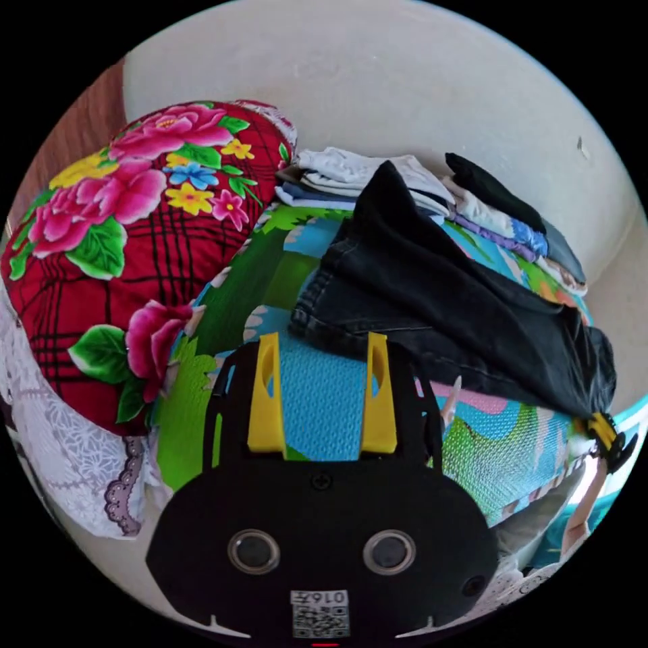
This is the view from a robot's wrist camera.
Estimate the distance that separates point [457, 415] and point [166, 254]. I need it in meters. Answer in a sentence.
Measured in 3D, the distance from point [457, 415] to point [166, 254] is 0.450 meters.

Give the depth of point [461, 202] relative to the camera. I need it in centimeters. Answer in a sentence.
Measured from the camera, point [461, 202] is 44.2 centimeters away.

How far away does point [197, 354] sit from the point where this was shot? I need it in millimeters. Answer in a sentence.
The distance from the camera to point [197, 354] is 231 millimeters.

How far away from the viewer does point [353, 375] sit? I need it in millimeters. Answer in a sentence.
The range from the camera to point [353, 375] is 235 millimeters.

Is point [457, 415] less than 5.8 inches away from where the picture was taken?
nope

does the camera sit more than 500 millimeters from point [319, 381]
nope

